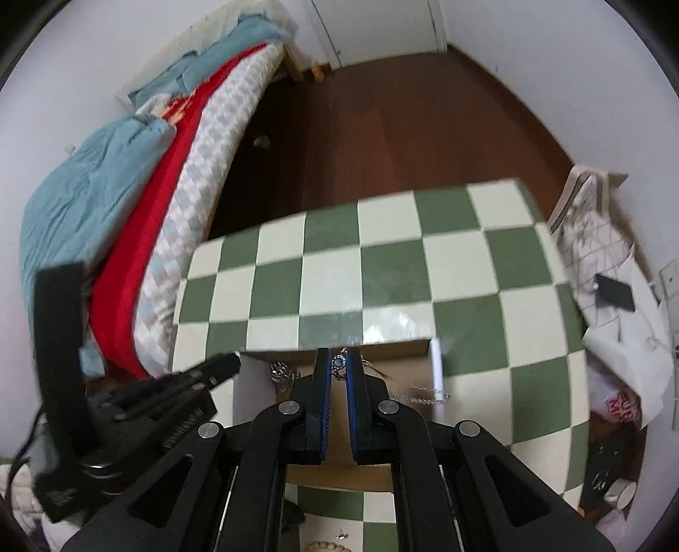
Query: Can you tell how far the box at column 282, row 374 is from the camera? Reply in plain English.
Result: 268 millimetres from the camera.
Query: how far point column 543, row 161 from the box at column 282, row 374
Reply in plain English.
Result: 1162 millimetres
Query: Checking: how far is point column 225, row 108 from point column 289, row 182? Reply in plain English.
Result: Approximately 445 millimetres.
Query: Is point column 465, row 210 located more distant from the camera compared to point column 289, row 182?
Result: no
Query: Range to point column 128, row 271? Reply in plain English.
Result: It's roughly 400 millimetres from the lens.
